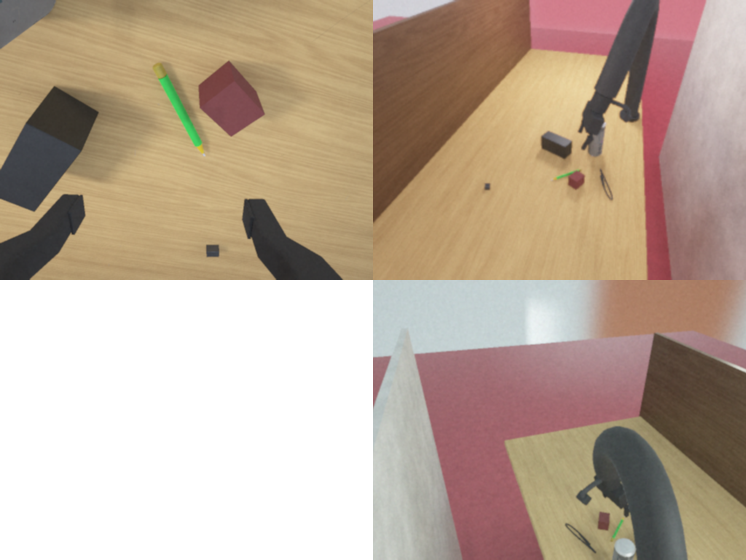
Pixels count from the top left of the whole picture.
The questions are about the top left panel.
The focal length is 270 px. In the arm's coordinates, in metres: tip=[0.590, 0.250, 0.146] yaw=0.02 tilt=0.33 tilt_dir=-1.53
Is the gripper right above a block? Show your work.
Block: pixel (229, 99)
Spot straight below the gripper: (174, 74)
Gap right in the image ≈ 0.045 m
Gap up in the image ≈ -0.002 m
Image right, in the arm's axes = (cos(yaw), sin(yaw)) = (cos(0.02), sin(0.02)) = (1.000, 0.020)
Image up, in the arm's axes = (-sin(yaw), cos(yaw)) = (-0.020, 1.000)
Move = gap right * image right + gap up * image up = 0.045 * (1.000, 0.020) + (-0.002) * (-0.020, 1.000) = (0.045, -0.001) m
Target = tip + move = (0.590, 0.250) + (0.045, -0.001) = (0.635, 0.249) m
Distance to move = sqrt(0.045^2 + (-0.001)^2) = 0.045 m
Lined up (within 0.02 m)? 0.045 >= 0.02, so no
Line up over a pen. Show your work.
Pen: pixel (178, 105)
Spot straight below the gripper: (174, 74)
Gap right in the image ≈ 0.003 m
Gap up in the image ≈ -0.026 m
Image right, in the arm's axes = (cos(yaw), sin(yaw)) = (cos(0.02), sin(0.02)) = (1.000, 0.020)
Image up, in the arm's axes = (-sin(yaw), cos(yaw)) = (-0.020, 1.000)
Move = gap right * image right + gap up * image up = 0.003 * (1.000, 0.020) + (-0.026) * (-0.020, 1.000) = (0.004, -0.026) m
Target = tip + move = (0.590, 0.250) + (0.004, -0.026) = (0.594, 0.224) m
Distance to move = sqrt(0.004^2 + (-0.026)^2) = 0.026 m
Lined up before moving (within 0.02 m)? 0.026 >= 0.02, so no
